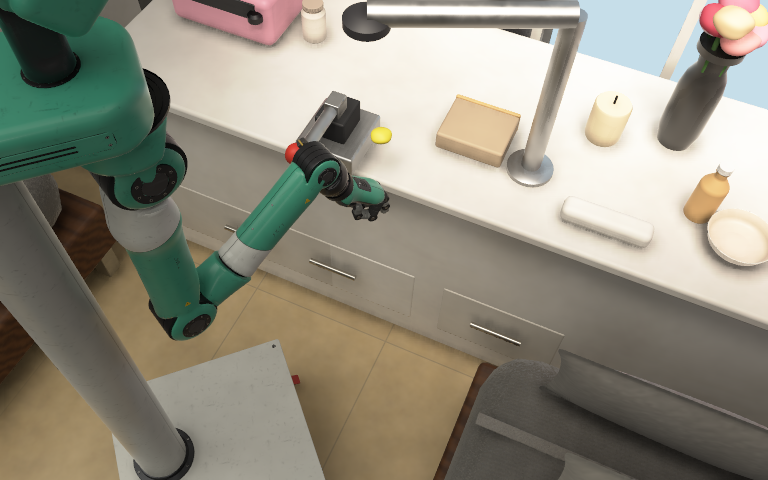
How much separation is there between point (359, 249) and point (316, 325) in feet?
1.379

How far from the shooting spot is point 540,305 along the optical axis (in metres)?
1.988

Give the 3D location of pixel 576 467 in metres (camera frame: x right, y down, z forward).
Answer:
(0.349, 0.413, 1.289)

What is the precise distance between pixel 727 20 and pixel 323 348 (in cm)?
153.6

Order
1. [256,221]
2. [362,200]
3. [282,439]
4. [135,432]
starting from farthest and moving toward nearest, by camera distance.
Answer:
[282,439] > [135,432] > [362,200] > [256,221]

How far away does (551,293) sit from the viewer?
1.922 metres

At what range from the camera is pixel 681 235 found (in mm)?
1718

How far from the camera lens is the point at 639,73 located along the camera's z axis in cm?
204.1

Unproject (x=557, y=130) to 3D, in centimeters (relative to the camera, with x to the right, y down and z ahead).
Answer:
(46.5, -29.4, 190.5)

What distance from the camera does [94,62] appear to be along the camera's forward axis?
0.859 m

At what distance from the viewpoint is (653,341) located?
189.5 centimetres

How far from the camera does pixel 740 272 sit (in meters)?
1.662

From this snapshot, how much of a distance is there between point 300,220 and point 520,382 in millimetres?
849

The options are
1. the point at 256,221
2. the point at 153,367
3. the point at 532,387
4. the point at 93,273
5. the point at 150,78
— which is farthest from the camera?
the point at 93,273

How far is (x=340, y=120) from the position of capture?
1727 millimetres

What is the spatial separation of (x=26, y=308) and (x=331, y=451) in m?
1.294

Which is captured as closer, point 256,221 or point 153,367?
point 256,221

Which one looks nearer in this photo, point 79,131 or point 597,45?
point 79,131

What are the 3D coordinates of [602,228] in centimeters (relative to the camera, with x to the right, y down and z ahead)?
(51.8, -2.7, 168.5)

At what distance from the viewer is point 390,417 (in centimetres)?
227.0

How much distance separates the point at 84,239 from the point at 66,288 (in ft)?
4.131

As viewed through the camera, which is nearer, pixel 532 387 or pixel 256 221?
pixel 256 221

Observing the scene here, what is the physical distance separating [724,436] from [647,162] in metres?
0.721
